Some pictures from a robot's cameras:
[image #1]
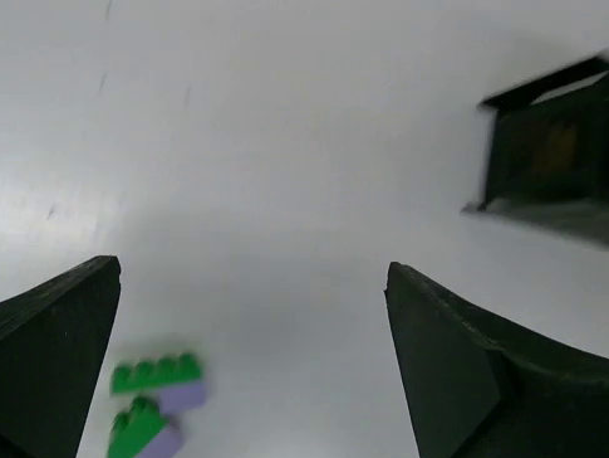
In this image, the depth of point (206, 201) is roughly 15.5 in.
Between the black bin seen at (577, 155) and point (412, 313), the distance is 11.9 in.
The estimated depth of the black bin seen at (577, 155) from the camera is 14.3 in.
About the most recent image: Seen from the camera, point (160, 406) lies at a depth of 13.6 in.
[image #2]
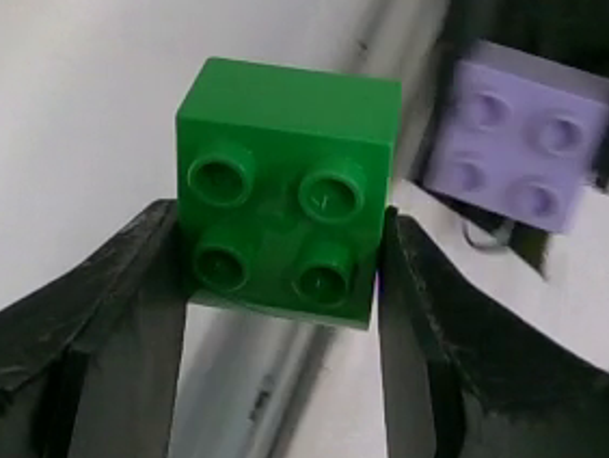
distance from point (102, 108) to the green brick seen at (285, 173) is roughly 13.4 in
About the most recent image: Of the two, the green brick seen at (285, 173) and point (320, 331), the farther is point (320, 331).
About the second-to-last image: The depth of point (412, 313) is 4.9 in.
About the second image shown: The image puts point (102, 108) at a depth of 17.5 in.
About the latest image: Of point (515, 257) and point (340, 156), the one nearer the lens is point (340, 156).
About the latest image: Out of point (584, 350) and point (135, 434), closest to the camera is point (135, 434).
